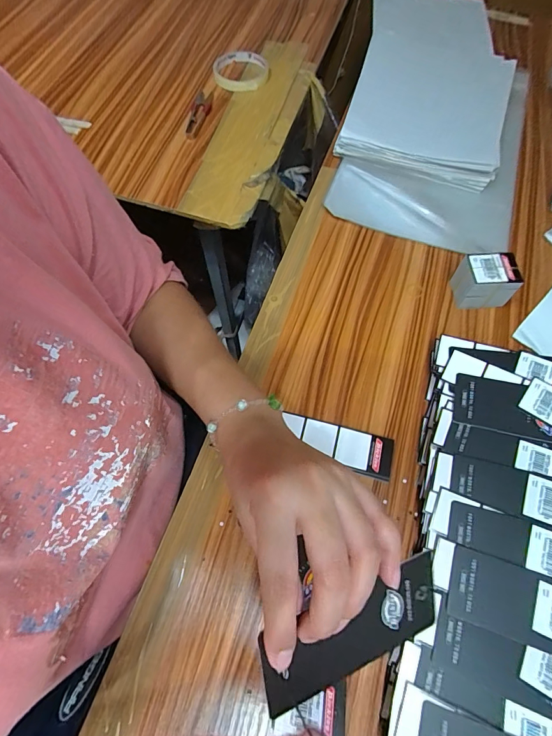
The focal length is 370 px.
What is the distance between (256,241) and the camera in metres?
0.657

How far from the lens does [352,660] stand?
7.74 inches

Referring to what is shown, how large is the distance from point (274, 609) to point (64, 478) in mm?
132

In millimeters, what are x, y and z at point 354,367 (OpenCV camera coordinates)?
(83, -1, 392)

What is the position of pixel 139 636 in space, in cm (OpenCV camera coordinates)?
(-10.8, 21.2, 29.3)

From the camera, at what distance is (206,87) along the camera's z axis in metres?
0.570

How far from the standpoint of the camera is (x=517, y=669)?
257 mm

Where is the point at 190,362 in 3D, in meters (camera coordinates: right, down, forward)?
(-0.067, -0.004, 0.291)

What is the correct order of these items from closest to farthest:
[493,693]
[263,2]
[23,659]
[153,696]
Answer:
[23,659] → [493,693] → [153,696] → [263,2]

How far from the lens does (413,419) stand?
369 mm

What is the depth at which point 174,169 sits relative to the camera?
1.669 ft

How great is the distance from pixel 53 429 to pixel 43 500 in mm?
45

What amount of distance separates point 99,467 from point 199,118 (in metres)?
0.539

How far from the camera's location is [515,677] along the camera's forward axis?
25.5 cm

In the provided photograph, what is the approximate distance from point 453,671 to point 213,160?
1.959 feet

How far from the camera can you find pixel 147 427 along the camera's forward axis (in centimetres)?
24.9

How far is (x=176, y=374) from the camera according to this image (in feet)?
0.973

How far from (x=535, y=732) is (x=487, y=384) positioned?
24.8cm

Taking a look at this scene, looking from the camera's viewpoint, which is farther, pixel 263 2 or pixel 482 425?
pixel 263 2

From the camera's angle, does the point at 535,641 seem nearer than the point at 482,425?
Yes

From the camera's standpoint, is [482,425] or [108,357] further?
[482,425]

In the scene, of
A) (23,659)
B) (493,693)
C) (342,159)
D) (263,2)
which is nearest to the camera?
(23,659)

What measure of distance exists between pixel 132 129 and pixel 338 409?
0.489 m
